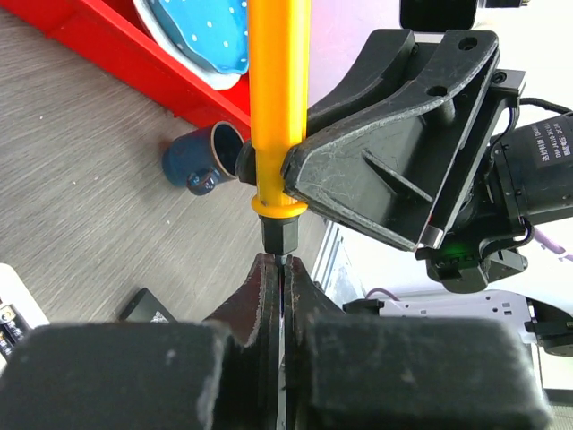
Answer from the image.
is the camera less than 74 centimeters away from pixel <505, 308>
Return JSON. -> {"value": true}
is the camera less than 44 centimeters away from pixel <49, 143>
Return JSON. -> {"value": true}
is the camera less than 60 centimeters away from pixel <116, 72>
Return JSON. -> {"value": true}
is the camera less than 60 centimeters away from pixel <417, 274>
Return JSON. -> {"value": false}
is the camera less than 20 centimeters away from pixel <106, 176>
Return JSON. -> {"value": false}
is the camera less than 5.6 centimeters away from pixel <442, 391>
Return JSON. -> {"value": true}
